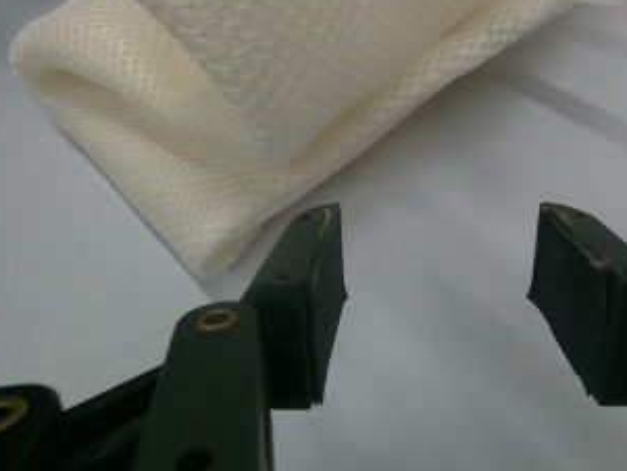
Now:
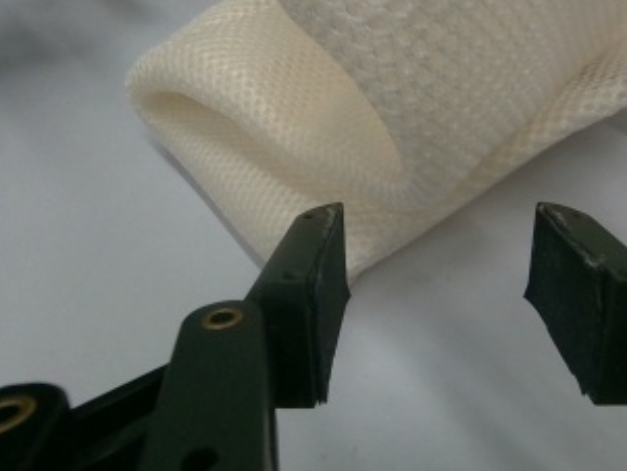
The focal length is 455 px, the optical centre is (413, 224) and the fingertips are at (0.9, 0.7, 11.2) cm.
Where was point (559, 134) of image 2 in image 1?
[428, 86]
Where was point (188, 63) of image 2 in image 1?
[63, 35]
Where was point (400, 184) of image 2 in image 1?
[253, 151]
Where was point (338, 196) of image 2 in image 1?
[220, 161]
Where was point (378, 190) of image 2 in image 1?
[248, 153]
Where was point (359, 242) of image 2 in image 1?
[237, 203]
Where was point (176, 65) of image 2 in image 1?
[51, 38]
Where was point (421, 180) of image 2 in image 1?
[271, 147]
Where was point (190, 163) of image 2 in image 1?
[84, 140]
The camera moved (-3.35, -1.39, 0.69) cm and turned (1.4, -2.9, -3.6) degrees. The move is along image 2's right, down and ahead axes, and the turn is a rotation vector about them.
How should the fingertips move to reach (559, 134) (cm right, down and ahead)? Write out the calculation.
In image 1: (428, 86)
Lens distortion: small
With the camera's turn undone = (428, 86) rotated by (-1.4, 2.9, 3.6) degrees = (459, 100)
Parallax in x = 459 - 559 = -100 px
Pixels from centre = 459 - 413 = 46 px
Depth = (focal length · move right - pixels from centre · move ahead) / parallax = (455 · (-3.35) - 46 · 0.69) / (-100) = (-1524.25 - 31.74) / (-100) = -1555.99 / (-100) = 15.6 cm
Right of the camera = (x - centre x) · depth / focal length = (559 - 413) · 15.6 / 455 = 5.0 cm
Down from the camera = (y - centre y) · depth / focal length = (134 - 224) · 15.6 / 455 = -3.1 cm
From the fingertips = (right, down, depth) - fingertips = (5.0, -3.1, 15.6) - (0.9, 0.7, 11.2) = (4.1, -3.8, 4.4) cm
Would the fingertips close on that exact spot? no
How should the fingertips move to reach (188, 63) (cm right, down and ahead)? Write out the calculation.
In image 1: (63, 35)
Lens distortion: small
With the camera's turn undone = (63, 35) rotated by (-1.4, 2.9, 3.6) degrees = (113, 34)
Parallax in x = 113 - 188 = -75 px
Pixels from centre = 113 - 413 = -300 px
Depth = (focal length · move right - pixels from centre · move ahead) / parallax = (455 · (-3.35) - (-300) · 0.69) / (-75) = (-1524.25 - (-207)) / (-75) = -1317.25 / (-75) = 17.6 cm
Right of the camera ≈ -8.9 cm
Down from the camera ≈ -6.3 cm
From the fingertips = (right, down, depth) - fingertips = (-8.9, -6.3, 17.6) - (0.9, 0.7, 11.2) = (-9.8, -7.0, 6.4) cm
Would the fingertips close on that exact spot? no
